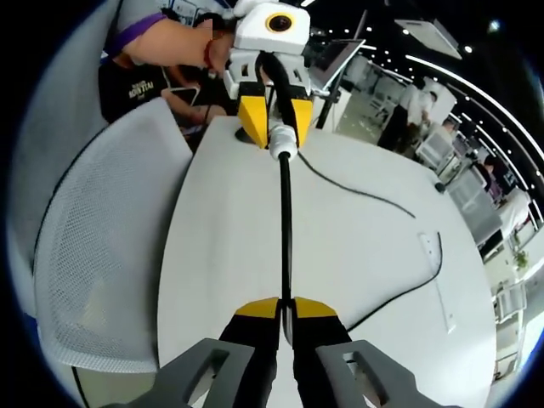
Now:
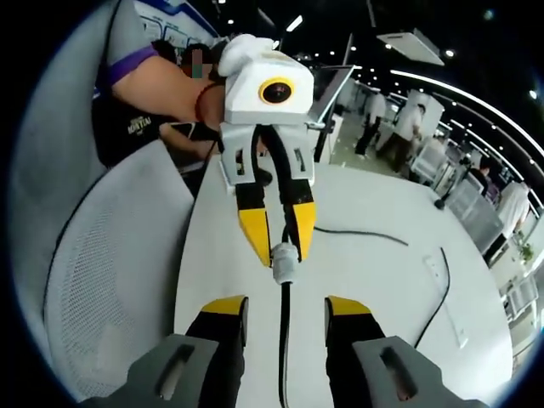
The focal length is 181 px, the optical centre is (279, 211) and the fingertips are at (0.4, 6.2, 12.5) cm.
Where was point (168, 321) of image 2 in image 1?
[156, 272]
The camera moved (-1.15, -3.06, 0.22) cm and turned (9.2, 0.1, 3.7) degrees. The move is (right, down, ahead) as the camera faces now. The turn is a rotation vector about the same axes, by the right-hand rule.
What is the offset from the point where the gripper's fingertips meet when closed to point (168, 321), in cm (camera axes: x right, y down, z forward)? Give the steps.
Same point in image 1: (156, 272)
Lens distortion: too large to triangulate
Depth ~ 20.8 cm
Right of the camera ~ -17.7 cm
Down from the camera ~ 17.6 cm
From the fingertips = (right, down, depth) - fingertips = (-17.7, 17.6, 20.8) - (0.4, 6.2, 12.5) = (-18.1, 11.4, 8.3) cm
Would closing now pinch that exact spot? no
